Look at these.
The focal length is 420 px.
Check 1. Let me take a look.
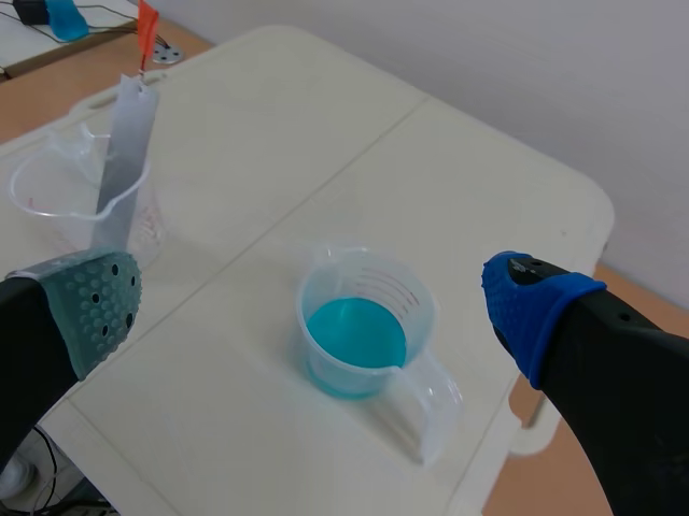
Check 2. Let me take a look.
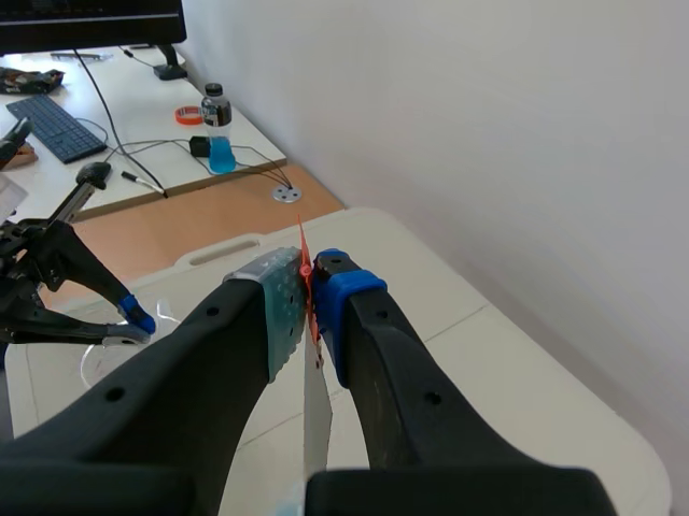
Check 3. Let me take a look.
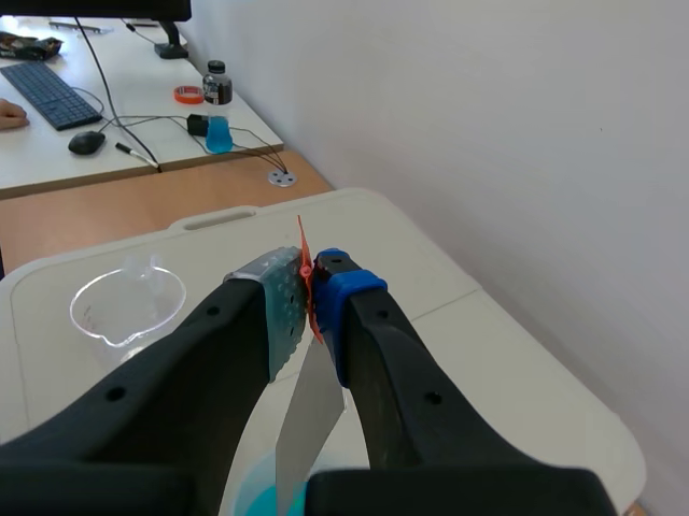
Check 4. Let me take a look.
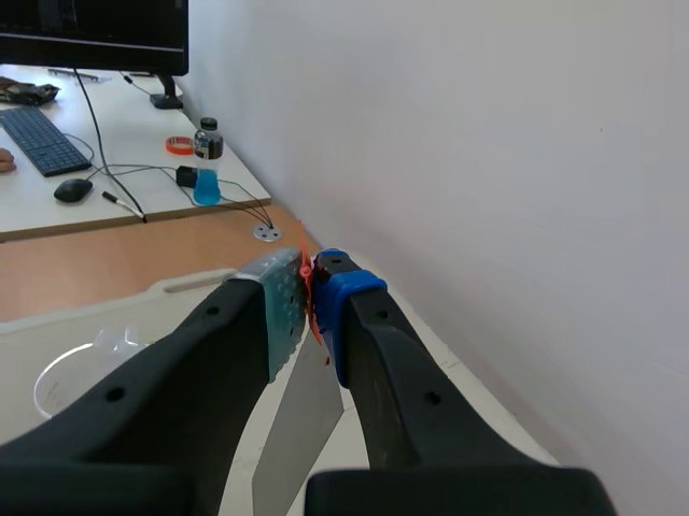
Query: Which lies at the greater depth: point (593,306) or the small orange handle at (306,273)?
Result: Point (593,306).
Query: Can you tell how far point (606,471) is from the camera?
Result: 58.2 cm.
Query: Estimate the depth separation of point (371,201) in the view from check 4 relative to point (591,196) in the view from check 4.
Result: 35.1 cm.
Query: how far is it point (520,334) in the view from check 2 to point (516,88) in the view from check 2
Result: 33.9 cm.
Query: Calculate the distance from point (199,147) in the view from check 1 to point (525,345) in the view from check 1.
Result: 44.0 cm.
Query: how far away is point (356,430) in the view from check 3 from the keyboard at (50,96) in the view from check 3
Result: 125.9 cm.
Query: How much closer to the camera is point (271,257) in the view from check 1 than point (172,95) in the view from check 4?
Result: 116.4 cm.
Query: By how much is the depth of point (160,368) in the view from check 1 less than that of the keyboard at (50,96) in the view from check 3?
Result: 81.8 cm.
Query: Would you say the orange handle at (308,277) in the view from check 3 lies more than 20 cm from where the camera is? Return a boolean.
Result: False
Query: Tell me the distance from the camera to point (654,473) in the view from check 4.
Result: 53.1 cm.
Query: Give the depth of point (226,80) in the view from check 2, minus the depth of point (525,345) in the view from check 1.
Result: 130.2 cm.
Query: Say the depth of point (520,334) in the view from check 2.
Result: 54.3 cm.
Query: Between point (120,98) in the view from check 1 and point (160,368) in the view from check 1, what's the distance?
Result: 20.1 cm.
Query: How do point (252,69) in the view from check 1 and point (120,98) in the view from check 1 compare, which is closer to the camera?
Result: Point (120,98) in the view from check 1.
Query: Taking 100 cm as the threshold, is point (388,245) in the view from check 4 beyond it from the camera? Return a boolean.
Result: False
